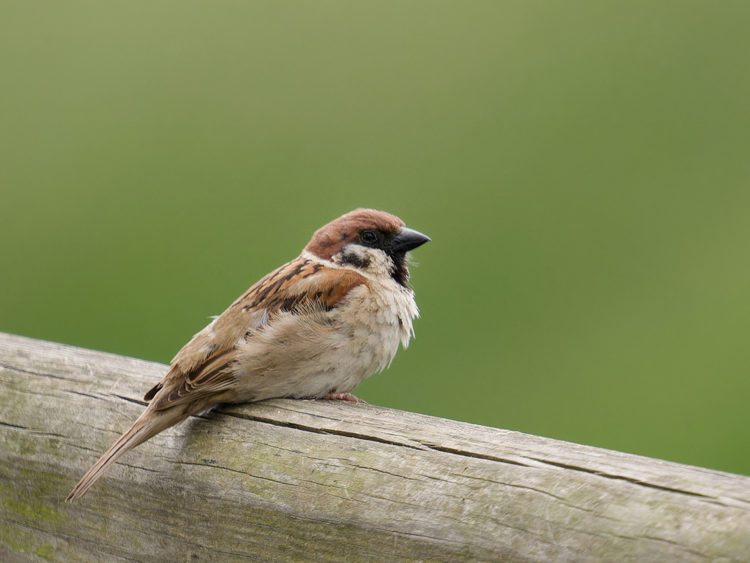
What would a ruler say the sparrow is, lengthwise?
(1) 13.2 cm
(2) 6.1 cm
1
